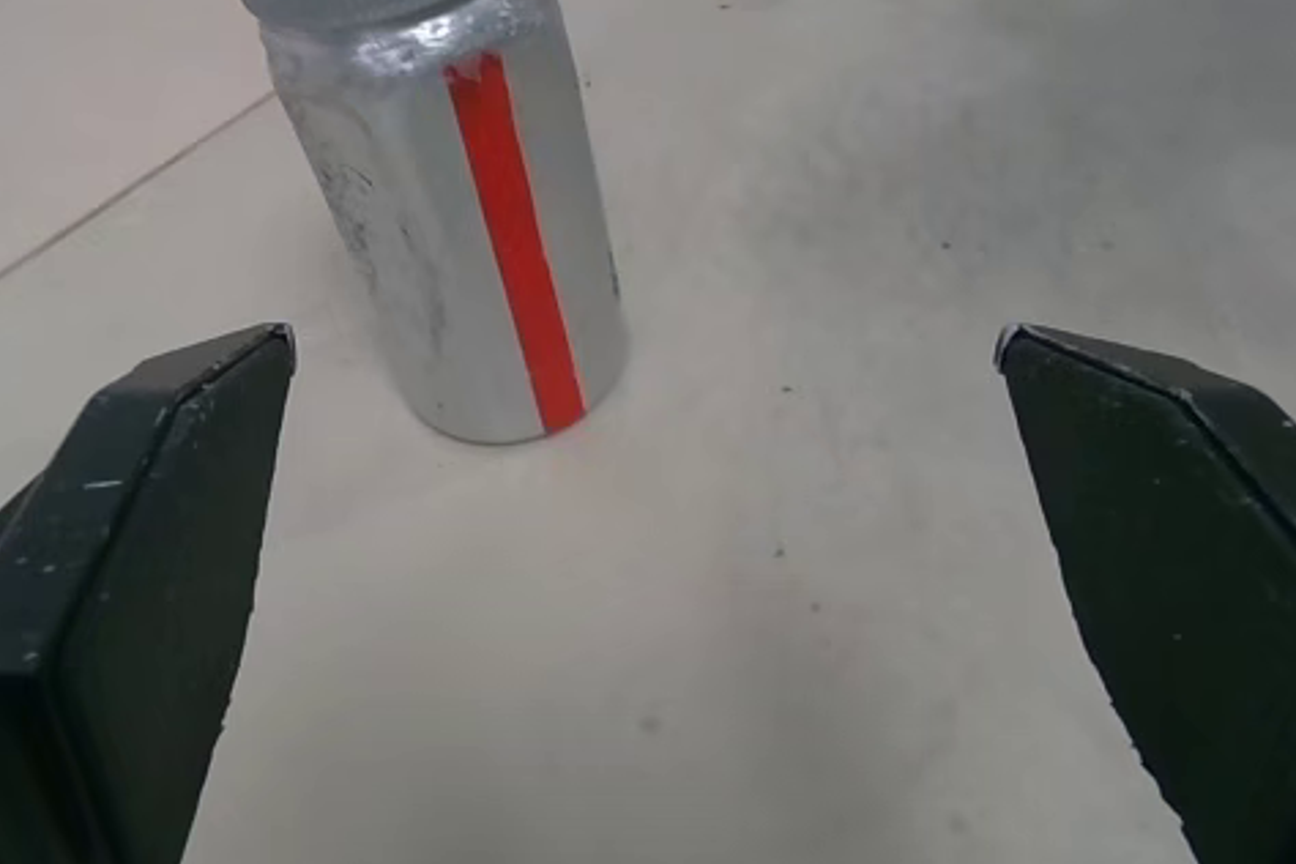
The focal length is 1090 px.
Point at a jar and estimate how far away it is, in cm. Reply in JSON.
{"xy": [457, 214], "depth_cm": 18.3}
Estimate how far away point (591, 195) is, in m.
0.20
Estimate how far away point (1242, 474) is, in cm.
7.0
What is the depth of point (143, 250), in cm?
29.6
